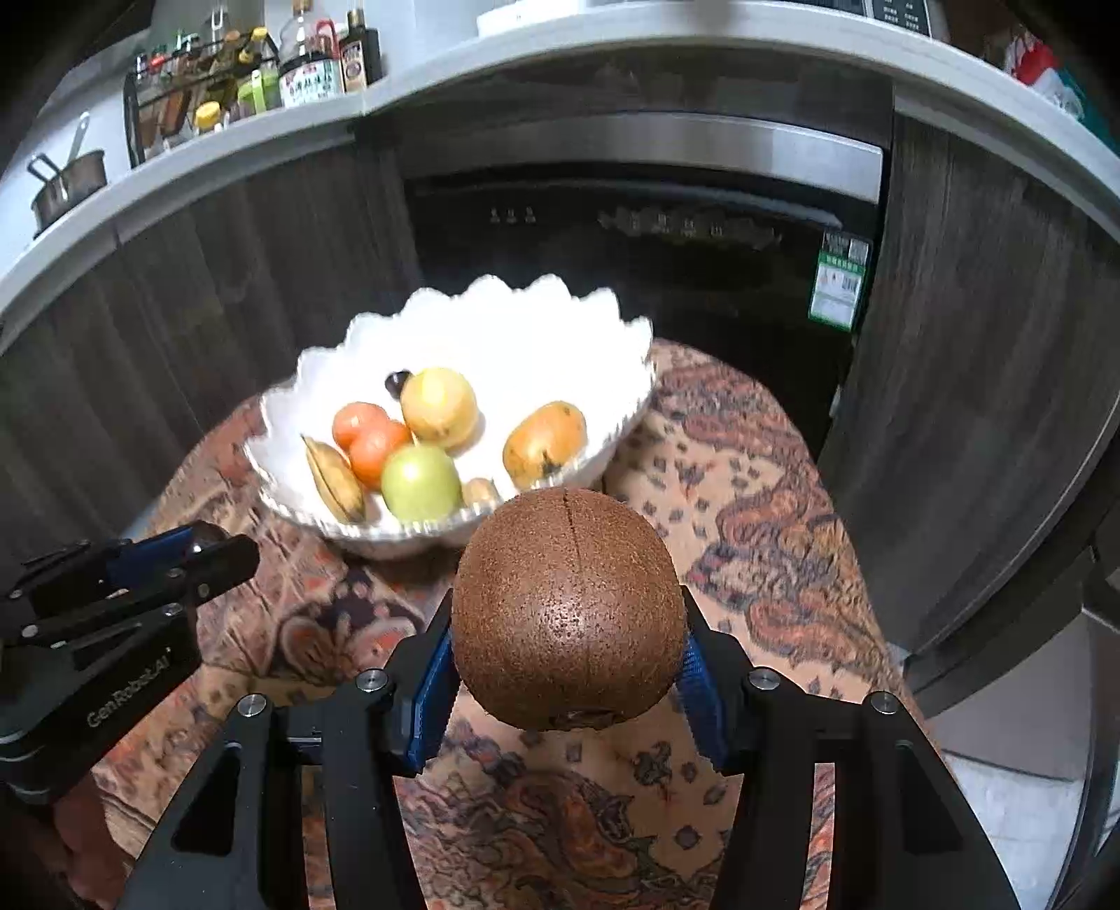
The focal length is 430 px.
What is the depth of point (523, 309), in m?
0.355
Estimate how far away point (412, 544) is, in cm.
19.7
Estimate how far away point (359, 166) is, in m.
0.453
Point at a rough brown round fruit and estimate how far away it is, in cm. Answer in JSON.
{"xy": [568, 610], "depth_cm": 8.1}
